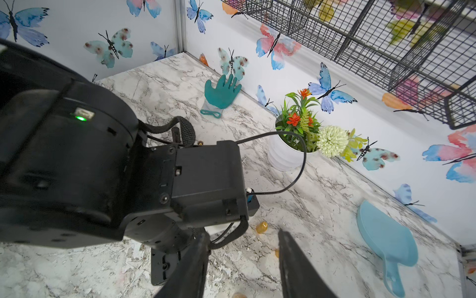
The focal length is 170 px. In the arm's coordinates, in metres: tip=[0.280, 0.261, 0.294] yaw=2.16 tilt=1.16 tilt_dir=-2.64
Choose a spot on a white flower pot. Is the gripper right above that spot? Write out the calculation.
White flower pot: at (285, 157)
Going straight down, the gripper lands at: (208, 279)
Error right in the image ≈ 0.152 m
Error up in the image ≈ 0.222 m
Image right, in the arm's axes = (cos(yaw), sin(yaw)) = (cos(2.16), sin(2.16)) = (-0.556, 0.831)
Image up, in the arm's axes = (-sin(yaw), cos(yaw)) = (-0.831, -0.556)
Move = error right · image right + error up · image up = 0.152 · (-0.556, 0.831) + 0.222 · (-0.831, -0.556) = (-0.269, 0.003) m
New position = tip + move = (0.280, 0.261) + (-0.269, 0.003) = (0.011, 0.264) m
Length of the move = √((-0.269)² + 0.003²) = 0.269 m
Lined up (within 0.02 m)? 0.269 ≥ 0.02, so no
